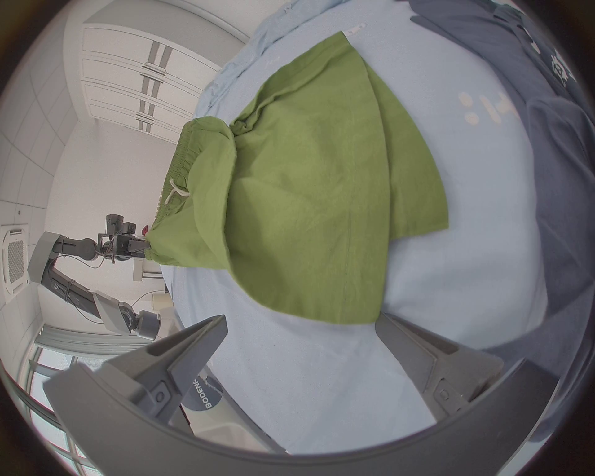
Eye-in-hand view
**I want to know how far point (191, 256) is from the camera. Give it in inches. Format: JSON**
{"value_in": 7.4}

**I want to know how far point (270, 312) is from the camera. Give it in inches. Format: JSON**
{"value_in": 5.4}

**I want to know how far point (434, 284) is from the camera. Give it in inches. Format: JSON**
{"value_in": 2.6}

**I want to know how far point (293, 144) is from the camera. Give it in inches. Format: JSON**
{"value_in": 5.1}

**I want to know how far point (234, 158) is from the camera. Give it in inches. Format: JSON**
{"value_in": 6.8}

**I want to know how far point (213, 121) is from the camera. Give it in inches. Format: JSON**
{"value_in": 9.8}

